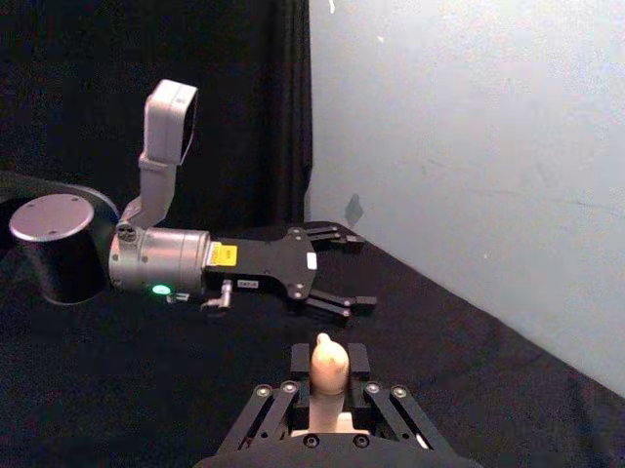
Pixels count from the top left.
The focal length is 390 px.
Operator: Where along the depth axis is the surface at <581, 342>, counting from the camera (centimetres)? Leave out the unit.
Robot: 42.1
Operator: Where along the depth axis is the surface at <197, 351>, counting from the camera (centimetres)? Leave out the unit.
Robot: 42.8
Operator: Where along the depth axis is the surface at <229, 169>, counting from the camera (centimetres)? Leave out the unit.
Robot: 94.8
